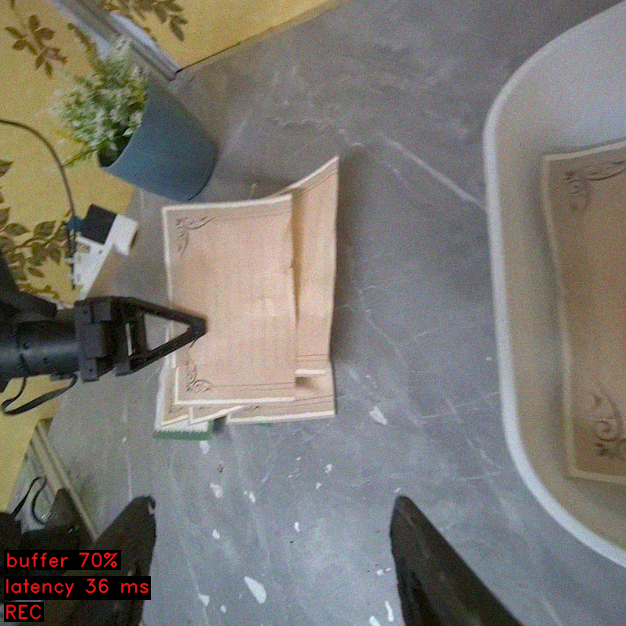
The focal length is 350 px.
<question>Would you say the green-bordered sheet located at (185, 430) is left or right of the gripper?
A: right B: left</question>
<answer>B</answer>
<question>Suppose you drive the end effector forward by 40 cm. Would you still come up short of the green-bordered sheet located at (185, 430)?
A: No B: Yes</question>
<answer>A</answer>
